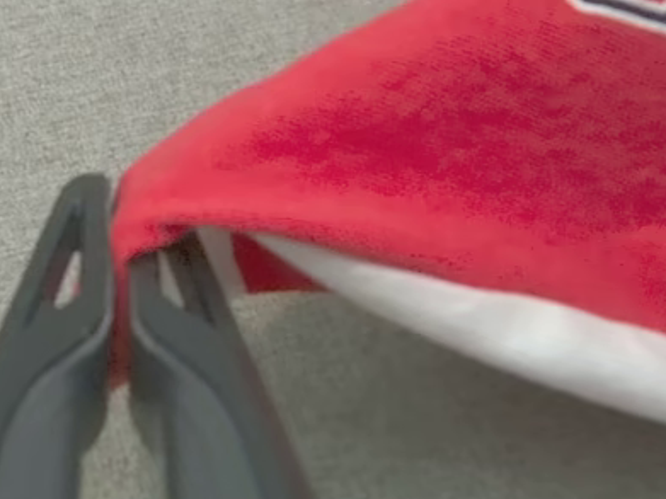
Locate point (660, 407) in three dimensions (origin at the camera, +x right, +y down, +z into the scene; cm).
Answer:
(3.9, 1.9, 12.0)

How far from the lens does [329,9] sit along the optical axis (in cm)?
21.5

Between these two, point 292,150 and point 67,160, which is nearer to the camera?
point 292,150

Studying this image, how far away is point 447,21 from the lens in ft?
0.346

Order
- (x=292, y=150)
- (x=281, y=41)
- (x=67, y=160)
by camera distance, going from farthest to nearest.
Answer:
1. (x=281, y=41)
2. (x=67, y=160)
3. (x=292, y=150)

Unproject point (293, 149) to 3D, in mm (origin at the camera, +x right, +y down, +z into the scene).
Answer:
(-5, -12, 102)

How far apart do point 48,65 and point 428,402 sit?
0.115 metres

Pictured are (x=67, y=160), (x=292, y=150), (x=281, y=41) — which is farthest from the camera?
(x=281, y=41)

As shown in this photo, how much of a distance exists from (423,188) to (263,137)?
20 millimetres

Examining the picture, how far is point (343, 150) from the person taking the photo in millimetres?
103

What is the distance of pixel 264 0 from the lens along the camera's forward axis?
21.5cm

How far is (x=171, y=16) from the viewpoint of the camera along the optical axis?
0.208 meters

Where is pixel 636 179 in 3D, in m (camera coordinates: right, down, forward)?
(0.036, -0.009, 0.115)

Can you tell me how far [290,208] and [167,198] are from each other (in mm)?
14

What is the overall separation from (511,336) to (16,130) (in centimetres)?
12.0

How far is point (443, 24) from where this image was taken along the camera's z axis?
0.105m

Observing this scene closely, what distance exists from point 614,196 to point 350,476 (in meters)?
0.063

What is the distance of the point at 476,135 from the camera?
107mm

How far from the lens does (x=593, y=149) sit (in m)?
0.112

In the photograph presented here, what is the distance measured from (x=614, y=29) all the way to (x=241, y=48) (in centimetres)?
11.1

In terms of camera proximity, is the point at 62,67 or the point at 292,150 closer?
the point at 292,150

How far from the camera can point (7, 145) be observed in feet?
0.579
